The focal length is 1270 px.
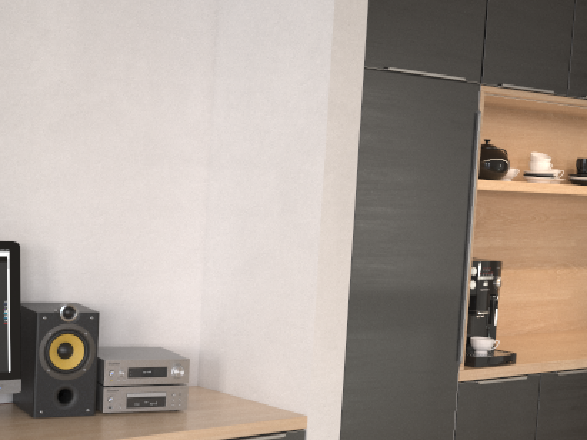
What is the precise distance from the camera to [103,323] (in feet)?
14.1

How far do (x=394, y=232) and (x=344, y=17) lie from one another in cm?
75

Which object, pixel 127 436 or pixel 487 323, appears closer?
pixel 127 436

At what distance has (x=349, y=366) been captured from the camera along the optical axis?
168 inches

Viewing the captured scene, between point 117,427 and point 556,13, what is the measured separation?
2.33 metres

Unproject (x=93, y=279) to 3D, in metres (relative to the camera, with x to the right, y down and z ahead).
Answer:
(-0.67, 0.20, 4.26)

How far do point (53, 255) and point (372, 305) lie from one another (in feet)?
3.52

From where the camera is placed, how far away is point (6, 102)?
4007mm

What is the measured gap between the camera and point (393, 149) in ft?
14.2

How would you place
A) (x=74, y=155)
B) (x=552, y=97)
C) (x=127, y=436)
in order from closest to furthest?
1. (x=127, y=436)
2. (x=74, y=155)
3. (x=552, y=97)

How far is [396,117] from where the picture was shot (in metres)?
4.32

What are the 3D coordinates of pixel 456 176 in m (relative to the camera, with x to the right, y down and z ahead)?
(0.58, -0.16, 4.55)

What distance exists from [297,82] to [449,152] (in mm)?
654

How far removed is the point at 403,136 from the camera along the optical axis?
435cm

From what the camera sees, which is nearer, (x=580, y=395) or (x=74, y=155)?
(x=74, y=155)

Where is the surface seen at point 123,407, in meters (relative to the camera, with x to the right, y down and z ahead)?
(-0.54, 0.60, 4.00)

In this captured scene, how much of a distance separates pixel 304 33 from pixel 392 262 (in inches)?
32.6

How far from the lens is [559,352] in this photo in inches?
209

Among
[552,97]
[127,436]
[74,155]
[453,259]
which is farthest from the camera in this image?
[552,97]

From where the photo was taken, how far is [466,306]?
4618mm

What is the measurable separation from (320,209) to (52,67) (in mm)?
964

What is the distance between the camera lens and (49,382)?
388 cm

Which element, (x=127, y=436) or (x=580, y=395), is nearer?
(x=127, y=436)
